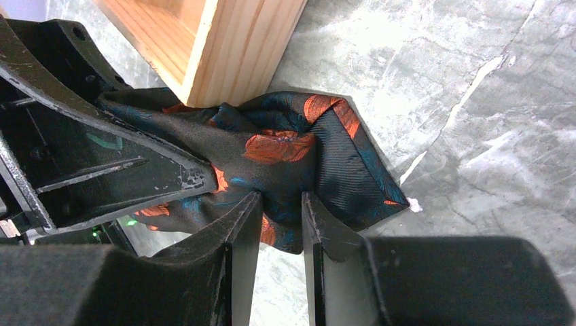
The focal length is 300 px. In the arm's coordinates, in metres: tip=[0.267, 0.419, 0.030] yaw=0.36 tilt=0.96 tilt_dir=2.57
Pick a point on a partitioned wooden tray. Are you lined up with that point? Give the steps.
Partitioned wooden tray: at (210, 42)
Spot straight below the gripper: (282, 198)
Error right in the picture ≈ -0.010 m
Error up in the picture ≈ 0.071 m
Picture right, in the arm's axes = (cos(yaw), sin(yaw)) = (cos(0.36), sin(0.36)) = (0.936, 0.352)
Picture up, in the arm's axes = (-sin(yaw), cos(yaw)) = (-0.352, 0.936)
Move = error right * picture right + error up * picture up = -0.010 * (0.936, 0.352) + 0.071 * (-0.352, 0.936) = (-0.034, 0.063) m
Target = tip + move = (0.267, 0.419) + (-0.034, 0.063) = (0.233, 0.482) m
Distance to move = sqrt((-0.034)^2 + 0.063^2) = 0.072 m
Lined up (within 0.02 m)? 0.072 >= 0.02, so no
